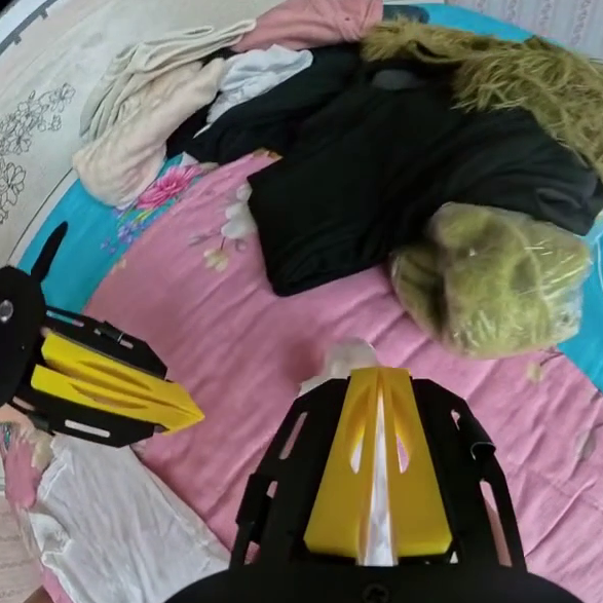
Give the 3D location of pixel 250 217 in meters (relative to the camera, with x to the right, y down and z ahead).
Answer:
(-0.063, -0.101, 0.347)

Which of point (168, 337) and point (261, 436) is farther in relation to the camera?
point (168, 337)

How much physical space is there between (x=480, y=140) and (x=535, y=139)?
0.04m

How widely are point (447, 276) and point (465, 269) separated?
0.043 ft

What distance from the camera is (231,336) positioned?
10.85 inches

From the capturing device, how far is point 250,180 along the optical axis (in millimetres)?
366

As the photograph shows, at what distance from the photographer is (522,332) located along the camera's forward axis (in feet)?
0.45

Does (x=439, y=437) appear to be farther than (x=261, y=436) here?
No

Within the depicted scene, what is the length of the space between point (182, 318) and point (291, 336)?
0.431 feet

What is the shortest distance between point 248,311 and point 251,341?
0.03 meters

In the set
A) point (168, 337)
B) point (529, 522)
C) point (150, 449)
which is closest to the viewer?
point (529, 522)

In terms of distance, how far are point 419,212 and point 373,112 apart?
0.15m

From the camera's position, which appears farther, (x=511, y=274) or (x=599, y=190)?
(x=599, y=190)

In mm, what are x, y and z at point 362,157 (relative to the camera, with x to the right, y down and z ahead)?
(51, -139, 260)

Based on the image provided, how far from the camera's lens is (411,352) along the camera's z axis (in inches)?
8.60

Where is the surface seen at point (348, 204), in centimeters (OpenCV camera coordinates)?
(3.9, -8.7, 25.4)

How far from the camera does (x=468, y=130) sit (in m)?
0.19

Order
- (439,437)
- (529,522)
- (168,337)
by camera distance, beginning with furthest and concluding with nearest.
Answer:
1. (168,337)
2. (529,522)
3. (439,437)

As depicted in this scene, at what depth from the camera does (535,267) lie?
126 mm

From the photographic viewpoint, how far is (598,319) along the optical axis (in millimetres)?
170

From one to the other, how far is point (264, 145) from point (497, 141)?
32.9 centimetres

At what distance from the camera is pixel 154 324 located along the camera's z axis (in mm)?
319

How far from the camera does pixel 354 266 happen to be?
0.820 ft
